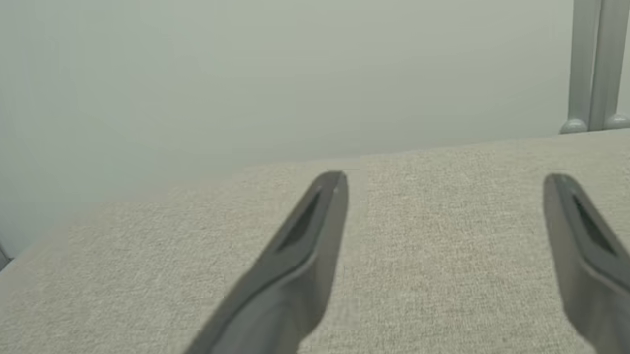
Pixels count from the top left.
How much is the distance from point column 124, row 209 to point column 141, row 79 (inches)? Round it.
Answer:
14 in
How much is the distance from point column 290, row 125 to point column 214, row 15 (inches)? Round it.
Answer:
7 in
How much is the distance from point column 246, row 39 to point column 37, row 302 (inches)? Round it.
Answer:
17 in
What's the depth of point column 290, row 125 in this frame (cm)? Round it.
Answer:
75 cm
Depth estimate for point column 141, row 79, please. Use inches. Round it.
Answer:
29 in
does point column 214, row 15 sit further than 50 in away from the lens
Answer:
no
